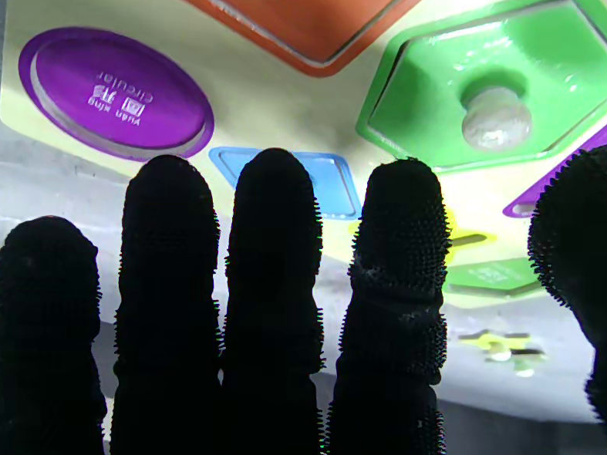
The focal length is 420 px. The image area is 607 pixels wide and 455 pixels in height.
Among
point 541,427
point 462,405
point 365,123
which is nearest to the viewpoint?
point 365,123

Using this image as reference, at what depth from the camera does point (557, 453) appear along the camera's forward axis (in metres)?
0.766

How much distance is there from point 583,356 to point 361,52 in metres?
0.328

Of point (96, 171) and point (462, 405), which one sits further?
point (462, 405)

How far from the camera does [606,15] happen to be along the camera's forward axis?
3.16 inches

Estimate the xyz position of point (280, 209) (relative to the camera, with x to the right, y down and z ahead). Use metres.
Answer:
(-0.005, -0.004, 0.085)

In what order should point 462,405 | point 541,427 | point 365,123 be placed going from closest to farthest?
point 365,123, point 462,405, point 541,427

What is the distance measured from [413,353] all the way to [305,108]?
0.206ft

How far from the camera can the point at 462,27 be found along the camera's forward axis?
0.084m

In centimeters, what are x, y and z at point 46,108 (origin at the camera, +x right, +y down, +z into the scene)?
(-7.1, -3.3, 11.0)

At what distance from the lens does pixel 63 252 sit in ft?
0.274

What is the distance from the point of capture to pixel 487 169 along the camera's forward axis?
0.125 meters

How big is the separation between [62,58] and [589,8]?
4.23 inches

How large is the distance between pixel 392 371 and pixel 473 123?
5.7 cm

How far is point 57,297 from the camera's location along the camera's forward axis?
0.084 m

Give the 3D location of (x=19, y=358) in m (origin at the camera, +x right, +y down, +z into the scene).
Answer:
(-0.059, 0.027, 0.081)

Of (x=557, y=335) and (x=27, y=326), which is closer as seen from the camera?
(x=27, y=326)

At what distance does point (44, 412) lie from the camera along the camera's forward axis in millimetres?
78

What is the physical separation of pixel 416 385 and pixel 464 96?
0.065m

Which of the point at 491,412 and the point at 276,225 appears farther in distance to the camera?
the point at 491,412

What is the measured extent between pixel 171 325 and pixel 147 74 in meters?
0.059

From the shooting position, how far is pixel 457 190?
137mm

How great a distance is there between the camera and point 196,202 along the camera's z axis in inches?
3.20
